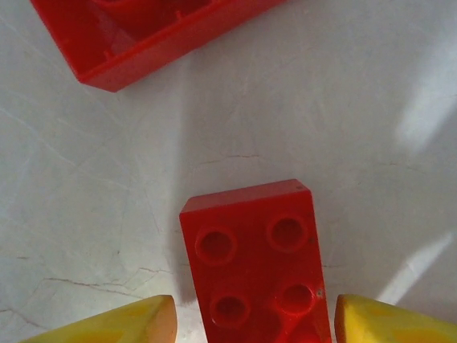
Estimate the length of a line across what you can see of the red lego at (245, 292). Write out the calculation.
True size ≈ 3.1 cm
Edges: (198, 300), (323, 281)
Apparent size = √((323 − 198)² + (300 − 281)²) = 126 px
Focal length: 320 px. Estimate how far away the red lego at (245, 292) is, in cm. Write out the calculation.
Depth = focal length × true size / apparent size = 320 × 3.1 / 126 = 7.9 cm
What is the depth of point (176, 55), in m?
0.076
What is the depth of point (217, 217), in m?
0.073
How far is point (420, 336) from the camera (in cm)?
7.0
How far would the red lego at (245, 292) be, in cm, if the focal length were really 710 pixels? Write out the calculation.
Depth = focal length × true size / apparent size = 710 × 3.1 / 126 = 17.5 cm
